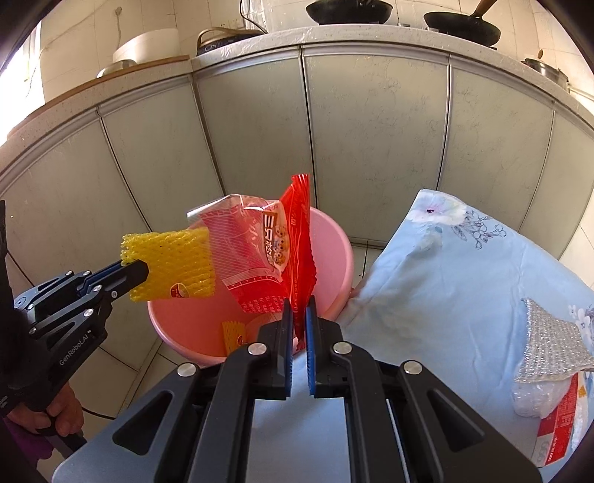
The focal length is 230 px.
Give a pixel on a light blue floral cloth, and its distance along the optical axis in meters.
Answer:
[445, 282], 0.188 meters

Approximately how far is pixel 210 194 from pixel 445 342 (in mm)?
840

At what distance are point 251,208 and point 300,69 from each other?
57.2cm

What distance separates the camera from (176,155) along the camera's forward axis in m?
0.601

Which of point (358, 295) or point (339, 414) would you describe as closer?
point (339, 414)

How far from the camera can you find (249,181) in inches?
31.87

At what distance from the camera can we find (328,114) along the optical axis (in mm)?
560

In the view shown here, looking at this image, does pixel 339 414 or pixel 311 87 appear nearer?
pixel 339 414

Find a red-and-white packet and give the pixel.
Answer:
(557, 424)

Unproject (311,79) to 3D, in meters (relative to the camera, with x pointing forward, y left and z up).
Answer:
(0.501, -0.037, 0.447)

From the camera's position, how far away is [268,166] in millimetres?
741

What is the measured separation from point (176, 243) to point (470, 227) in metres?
0.312

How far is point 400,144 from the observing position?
1.804ft

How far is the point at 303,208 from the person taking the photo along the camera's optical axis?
0.380ft

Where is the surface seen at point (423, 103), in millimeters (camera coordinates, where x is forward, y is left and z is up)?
(446, -329, 369)

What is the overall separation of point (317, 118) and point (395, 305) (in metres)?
0.575

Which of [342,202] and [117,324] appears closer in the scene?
[117,324]

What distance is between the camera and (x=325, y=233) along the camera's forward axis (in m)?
0.264

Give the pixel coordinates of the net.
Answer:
(174, 266)

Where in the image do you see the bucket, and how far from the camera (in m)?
[334,237], 0.246 m

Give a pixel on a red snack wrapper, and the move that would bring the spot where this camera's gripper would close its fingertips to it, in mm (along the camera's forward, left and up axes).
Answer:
(259, 253), offset (8, 24, 32)

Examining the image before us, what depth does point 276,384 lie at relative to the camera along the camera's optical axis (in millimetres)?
65

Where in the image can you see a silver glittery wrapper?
[553,338]
